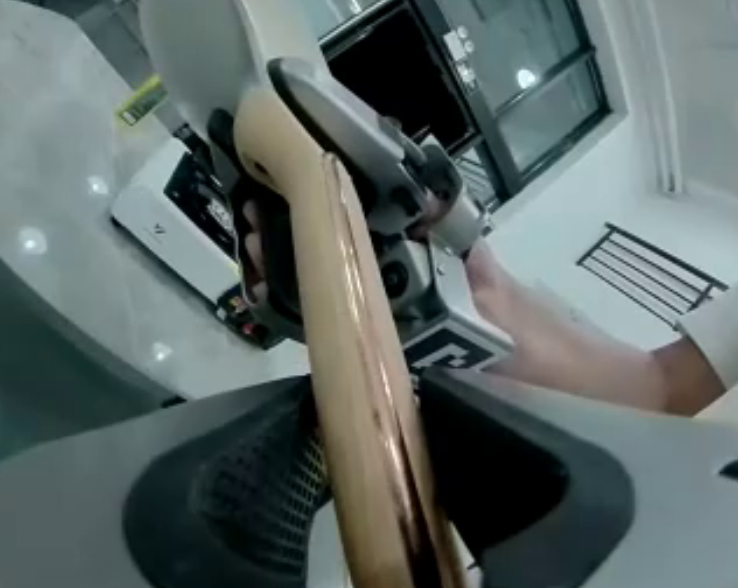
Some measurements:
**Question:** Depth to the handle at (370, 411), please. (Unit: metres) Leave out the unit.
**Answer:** 0.10

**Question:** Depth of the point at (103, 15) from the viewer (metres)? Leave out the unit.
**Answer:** 1.45

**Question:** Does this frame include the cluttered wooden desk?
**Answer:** no

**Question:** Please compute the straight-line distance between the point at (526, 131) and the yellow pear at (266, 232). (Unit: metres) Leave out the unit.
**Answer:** not in view

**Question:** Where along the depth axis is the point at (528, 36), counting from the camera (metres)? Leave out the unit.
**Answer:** 2.77

